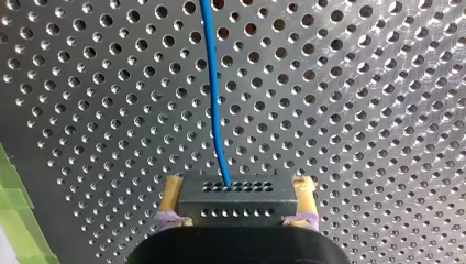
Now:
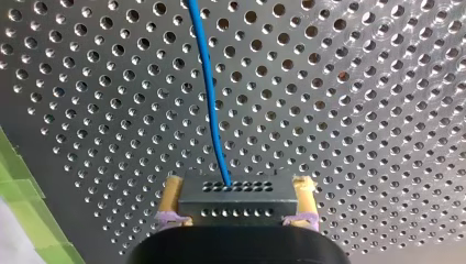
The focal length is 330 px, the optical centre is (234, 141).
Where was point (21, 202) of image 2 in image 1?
[9, 211]
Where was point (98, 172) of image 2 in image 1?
[90, 187]
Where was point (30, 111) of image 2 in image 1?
[29, 124]
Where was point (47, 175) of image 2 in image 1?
[39, 187]
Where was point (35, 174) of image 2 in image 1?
[27, 184]
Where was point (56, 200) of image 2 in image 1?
[45, 212]
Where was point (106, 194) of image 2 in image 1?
[95, 209]
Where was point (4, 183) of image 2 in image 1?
out of view
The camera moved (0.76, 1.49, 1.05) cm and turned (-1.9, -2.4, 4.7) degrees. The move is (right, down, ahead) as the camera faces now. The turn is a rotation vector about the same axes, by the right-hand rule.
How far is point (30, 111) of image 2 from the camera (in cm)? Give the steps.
In image 1: (29, 124)
Lens distortion: small
Without the rotation = (29, 124) rotated by (1.9, 2.4, -4.7) degrees = (46, 129)
Parallax in y = 129 - 111 = 18 px
Pixels from centre = 129 - 141 = -12 px
Depth = (focal length × move down - pixels from centre × move ahead) / parallax = (330 × 1.49 - (-12) × 1.05) / 18 = (491.7 - (-12.6)) / 18 = 504.3 / 18 = 28.0 cm
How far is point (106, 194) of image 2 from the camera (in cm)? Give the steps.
In image 1: (95, 209)
Lens distortion: small
Without the rotation = (95, 209) rotated by (1.9, 2.4, -4.7) degrees = (117, 207)
Parallax in y = 207 - 194 = 13 px
Pixels from centre = 207 - 141 = 66 px
Depth = (focal length × move down - pixels from centre × move ahead) / parallax = (330 × 1.49 - 66 × 1.05) / 13 = (491.7 - 69.3) / 13 = 422.4 / 13 = 32.5 cm
